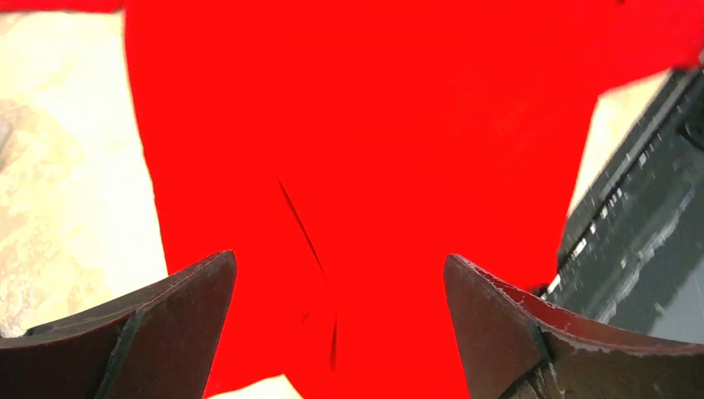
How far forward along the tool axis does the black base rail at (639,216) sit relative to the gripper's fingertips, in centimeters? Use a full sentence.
The remaining forward travel before the fingers are even with the black base rail at (639,216) is 15.2 cm.
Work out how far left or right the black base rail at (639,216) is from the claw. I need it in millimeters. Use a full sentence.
Measured sideways from the fingers, the position of the black base rail at (639,216) is 299 mm to the right.
